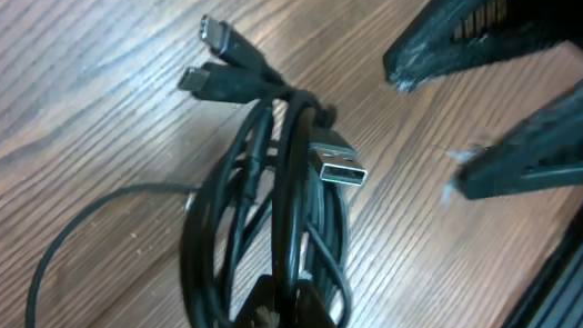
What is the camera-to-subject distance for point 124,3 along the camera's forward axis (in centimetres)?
21.0

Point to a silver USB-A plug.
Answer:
(337, 167)

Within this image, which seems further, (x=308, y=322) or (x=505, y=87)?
(x=505, y=87)

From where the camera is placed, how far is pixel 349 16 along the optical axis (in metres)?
0.26

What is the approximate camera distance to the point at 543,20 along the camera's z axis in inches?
5.34

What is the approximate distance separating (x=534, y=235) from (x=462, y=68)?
26.5 centimetres

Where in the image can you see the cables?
(267,211)

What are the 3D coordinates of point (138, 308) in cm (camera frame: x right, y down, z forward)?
(-9.3, 8.7, 21.6)

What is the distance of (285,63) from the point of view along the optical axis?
0.24 meters

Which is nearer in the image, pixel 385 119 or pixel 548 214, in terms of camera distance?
pixel 385 119

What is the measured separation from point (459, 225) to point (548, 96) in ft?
0.50

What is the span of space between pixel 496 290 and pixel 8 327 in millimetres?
357

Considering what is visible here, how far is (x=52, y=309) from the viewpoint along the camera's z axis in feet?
0.66

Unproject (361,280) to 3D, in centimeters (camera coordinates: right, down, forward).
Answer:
(5.2, 8.7, 26.7)

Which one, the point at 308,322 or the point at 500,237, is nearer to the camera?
the point at 308,322

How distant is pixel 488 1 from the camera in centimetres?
12.4

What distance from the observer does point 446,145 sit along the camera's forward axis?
0.29m

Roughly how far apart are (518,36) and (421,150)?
15.1 cm

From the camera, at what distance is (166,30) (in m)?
0.22
